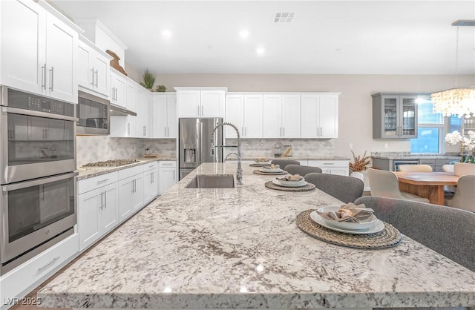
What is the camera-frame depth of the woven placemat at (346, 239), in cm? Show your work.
Edges: (295, 222), (401, 241)
Physical size across the view ≈ 31.8 cm
Size in pixels = √((401 − 295)² + (241 − 222)²) = 108 px
Focal length ≈ 230 px
Depth = focal length × physical size ÷ size in pixels = 230 × 31.8 ÷ 108 = 67.7 cm
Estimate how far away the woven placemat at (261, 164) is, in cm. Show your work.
Edges: (249, 164), (269, 165)
Physical size across the view ≈ 25.6 cm
Size in pixels = √((269 − 249)² + (165 − 164)²) = 20 px
Depth = focal length × physical size ÷ size in pixels = 230 × 25.6 ÷ 20 = 294.4 cm
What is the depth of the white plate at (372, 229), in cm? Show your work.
Edges: (310, 218), (384, 228)
Physical size across the view ≈ 23.2 cm
Size in pixels = √((384 − 310)² + (228 − 218)²) = 75 px
Depth = focal length × physical size ÷ size in pixels = 230 × 23.2 ÷ 75 = 71.1 cm
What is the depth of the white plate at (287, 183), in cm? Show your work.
Edges: (272, 183), (308, 183)
Physical size across the view ≈ 22.1 cm
Size in pixels = 308 − 272 = 36 px
Depth = focal length × physical size ÷ size in pixels = 230 × 22.1 ÷ 36 = 141.2 cm
